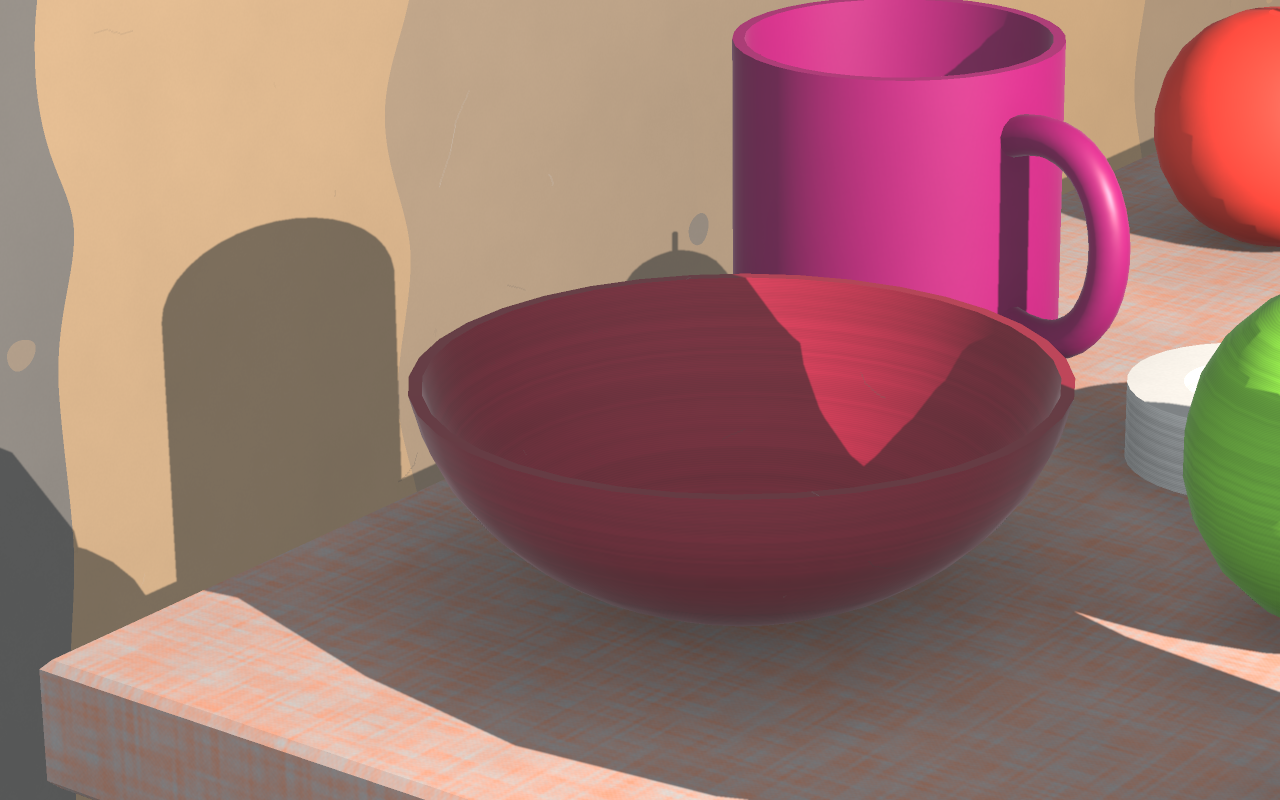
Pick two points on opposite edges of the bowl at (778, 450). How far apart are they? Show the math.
Actual size ~ 13.2 cm
Endpoints: (429, 450), (1053, 450)
Size in pixels = 1053 - 429 = 624 px
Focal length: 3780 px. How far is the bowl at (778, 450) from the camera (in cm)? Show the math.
Distance = focal length * actual size / size in pixels = 3780 * 13.2 / 624 = 80.0 cm
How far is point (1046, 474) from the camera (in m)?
0.894
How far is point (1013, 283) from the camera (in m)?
0.926
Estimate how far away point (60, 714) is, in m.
0.799
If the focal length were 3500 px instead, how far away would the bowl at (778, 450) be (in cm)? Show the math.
Distance = focal length * actual size / size in pixels = 3500 * 13.2 / 624 = 74.0 cm
